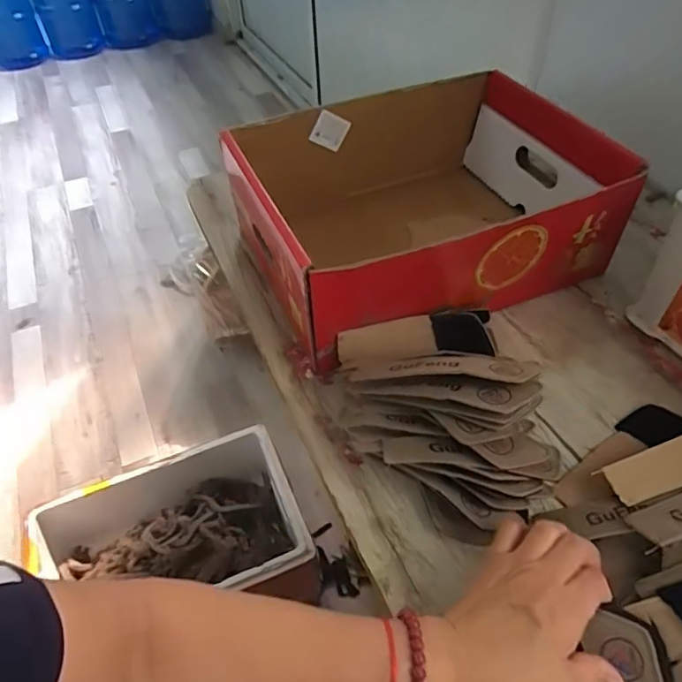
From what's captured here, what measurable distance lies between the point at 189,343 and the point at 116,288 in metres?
0.43

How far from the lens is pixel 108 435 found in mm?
1199

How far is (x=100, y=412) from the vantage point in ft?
4.14

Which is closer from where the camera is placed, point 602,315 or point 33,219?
point 602,315

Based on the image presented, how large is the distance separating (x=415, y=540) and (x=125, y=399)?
1.02m

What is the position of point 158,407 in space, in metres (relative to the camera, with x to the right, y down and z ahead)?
(-0.413, 0.151, 1.248)

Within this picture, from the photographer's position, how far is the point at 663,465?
456mm

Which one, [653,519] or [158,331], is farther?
[158,331]

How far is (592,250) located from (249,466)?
679mm

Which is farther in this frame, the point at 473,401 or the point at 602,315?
the point at 602,315

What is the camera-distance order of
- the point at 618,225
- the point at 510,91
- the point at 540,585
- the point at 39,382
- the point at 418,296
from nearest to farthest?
the point at 540,585
the point at 418,296
the point at 618,225
the point at 510,91
the point at 39,382

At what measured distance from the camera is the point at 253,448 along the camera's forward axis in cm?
96.6

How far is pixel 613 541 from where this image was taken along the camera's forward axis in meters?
0.43

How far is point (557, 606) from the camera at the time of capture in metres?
0.35

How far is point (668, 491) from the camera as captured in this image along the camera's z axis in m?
0.44

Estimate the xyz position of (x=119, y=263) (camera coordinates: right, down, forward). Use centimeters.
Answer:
(-71.1, -24.8, 177.2)

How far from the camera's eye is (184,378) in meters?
1.31

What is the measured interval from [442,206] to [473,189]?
0.174 ft

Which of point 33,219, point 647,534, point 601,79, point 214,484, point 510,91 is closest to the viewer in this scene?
point 647,534

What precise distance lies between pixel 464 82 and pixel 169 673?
752 millimetres

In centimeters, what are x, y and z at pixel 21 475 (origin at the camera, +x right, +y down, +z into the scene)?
(-64.2, 27.1, 110.8)

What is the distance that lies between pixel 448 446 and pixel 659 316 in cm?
31.0

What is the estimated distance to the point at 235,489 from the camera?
103.4 cm
